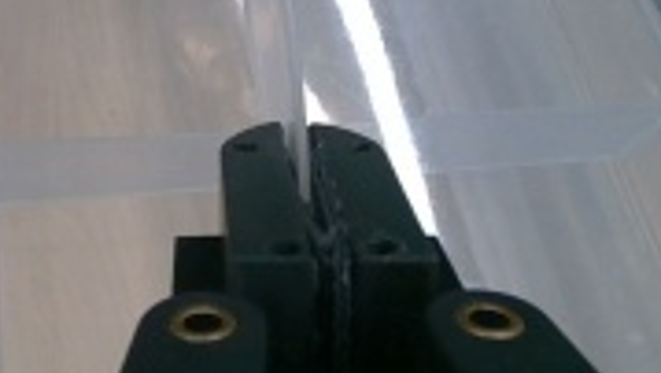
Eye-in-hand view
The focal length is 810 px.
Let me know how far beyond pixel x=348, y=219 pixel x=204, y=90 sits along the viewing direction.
247 mm.

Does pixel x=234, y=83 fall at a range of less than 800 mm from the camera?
Yes.

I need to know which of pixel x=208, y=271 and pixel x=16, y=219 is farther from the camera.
Pixel x=16, y=219.

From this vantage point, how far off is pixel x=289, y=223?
88 mm.

